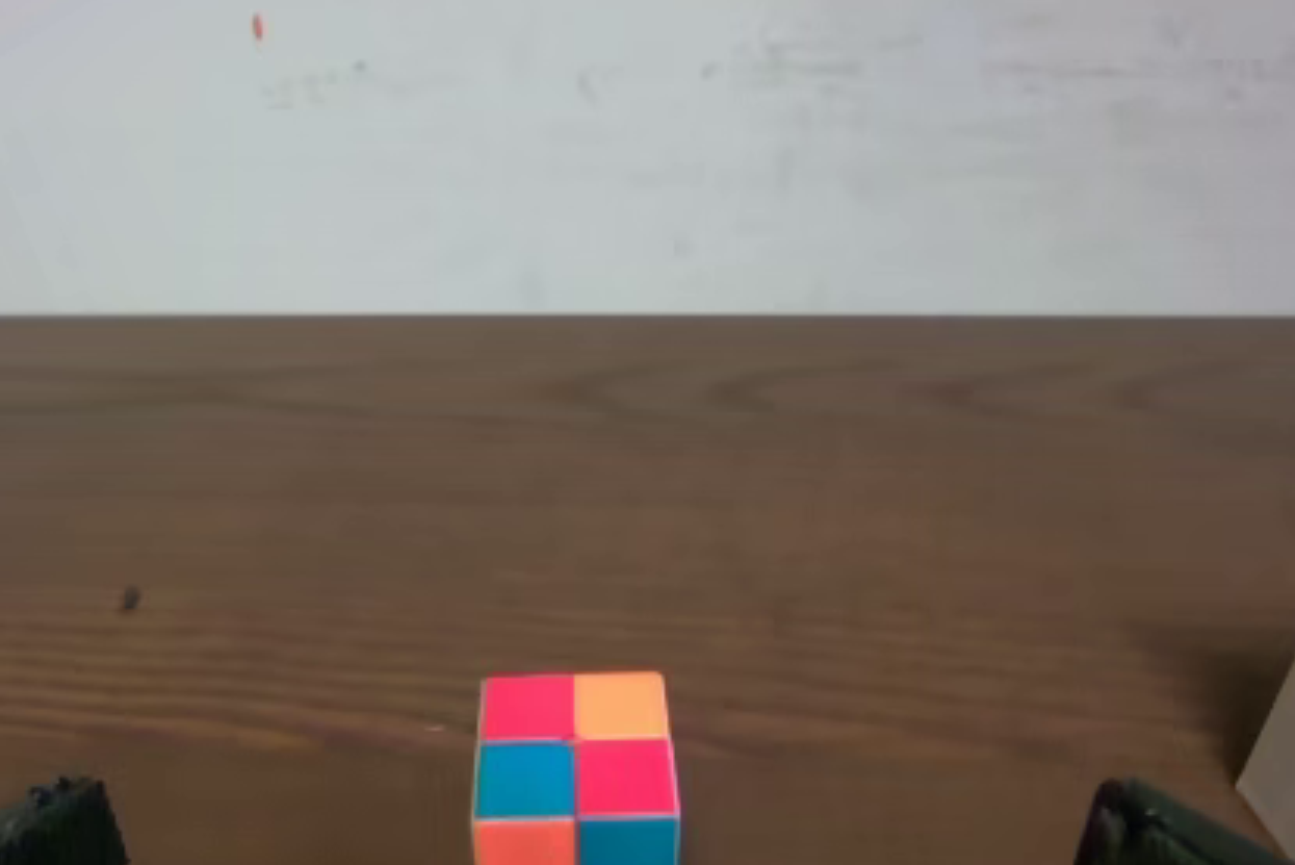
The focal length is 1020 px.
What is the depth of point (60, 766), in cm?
31.9
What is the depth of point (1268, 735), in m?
0.288
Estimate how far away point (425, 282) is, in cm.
60.9
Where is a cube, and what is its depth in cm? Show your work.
Position in the image: (578, 769)
Edges: (475, 810), (677, 804)
Apparent span = sqrt((677 - 475)**2 + (810 - 804)**2) = 202 px
Physical span ~ 4.8 cm
Depth = focal length * physical span / apparent span = 1020 * 4.8 / 202 = 24.2 cm
